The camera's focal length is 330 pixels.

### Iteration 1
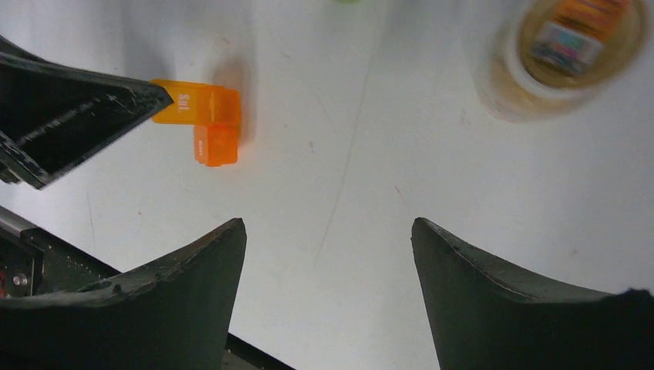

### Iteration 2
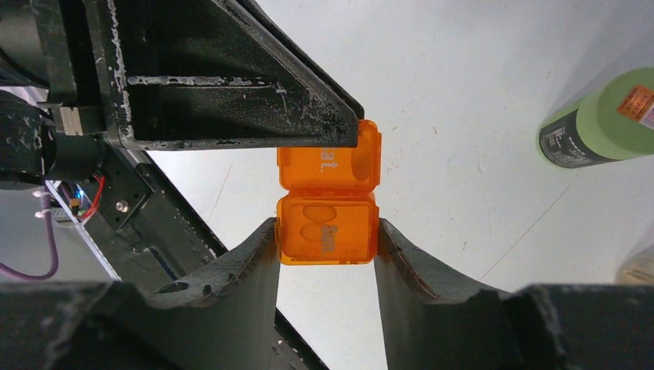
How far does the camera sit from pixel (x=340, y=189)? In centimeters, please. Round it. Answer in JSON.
{"answer_cm": 13}

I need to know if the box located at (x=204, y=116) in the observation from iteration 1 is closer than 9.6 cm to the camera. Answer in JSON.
{"answer": false}

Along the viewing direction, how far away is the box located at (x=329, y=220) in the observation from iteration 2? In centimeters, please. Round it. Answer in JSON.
{"answer_cm": 13}

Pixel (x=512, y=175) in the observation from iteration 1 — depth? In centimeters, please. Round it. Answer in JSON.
{"answer_cm": 20}

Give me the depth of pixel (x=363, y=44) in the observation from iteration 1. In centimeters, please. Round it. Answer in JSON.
{"answer_cm": 22}

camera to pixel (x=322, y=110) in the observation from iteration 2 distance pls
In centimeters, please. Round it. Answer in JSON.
{"answer_cm": 12}

